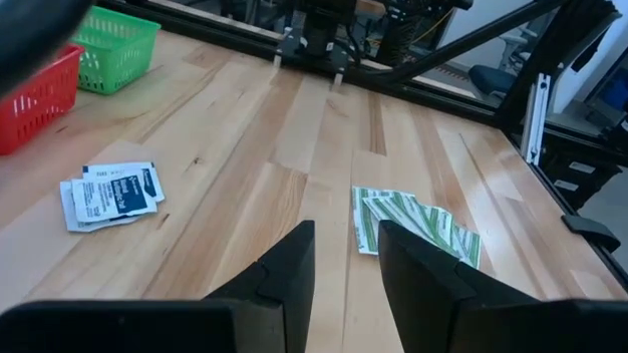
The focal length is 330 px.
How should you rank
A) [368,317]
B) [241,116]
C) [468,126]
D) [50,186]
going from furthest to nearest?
[468,126], [241,116], [50,186], [368,317]

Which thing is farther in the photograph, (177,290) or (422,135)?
(422,135)

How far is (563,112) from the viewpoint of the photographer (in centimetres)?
342.4

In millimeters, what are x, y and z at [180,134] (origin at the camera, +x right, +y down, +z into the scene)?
(-132, -41, 323)

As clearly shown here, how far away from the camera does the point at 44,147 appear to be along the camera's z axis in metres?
0.262

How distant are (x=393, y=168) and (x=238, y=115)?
0.625ft

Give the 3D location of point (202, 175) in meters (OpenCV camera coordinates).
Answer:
(-0.097, 0.000, 0.283)

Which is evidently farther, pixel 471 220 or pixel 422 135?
pixel 422 135

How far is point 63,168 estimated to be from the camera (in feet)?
0.820

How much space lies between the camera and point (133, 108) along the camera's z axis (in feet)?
1.118

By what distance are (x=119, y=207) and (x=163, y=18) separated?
44.9 centimetres

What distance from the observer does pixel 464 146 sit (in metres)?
0.475

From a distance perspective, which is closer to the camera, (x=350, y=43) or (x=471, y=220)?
(x=471, y=220)

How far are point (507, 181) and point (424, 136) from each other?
0.122 metres

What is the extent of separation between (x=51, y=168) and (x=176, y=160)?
88 mm

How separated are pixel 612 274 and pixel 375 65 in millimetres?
466

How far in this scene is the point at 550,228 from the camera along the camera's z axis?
353 millimetres

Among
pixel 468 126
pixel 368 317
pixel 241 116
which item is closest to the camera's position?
pixel 368 317

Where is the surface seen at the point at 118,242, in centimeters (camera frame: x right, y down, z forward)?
(-12.6, 4.3, 21.0)

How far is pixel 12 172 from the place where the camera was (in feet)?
0.769

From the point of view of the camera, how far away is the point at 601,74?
3.279m

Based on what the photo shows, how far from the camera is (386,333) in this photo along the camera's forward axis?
205mm

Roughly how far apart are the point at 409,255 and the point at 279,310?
0.038 metres
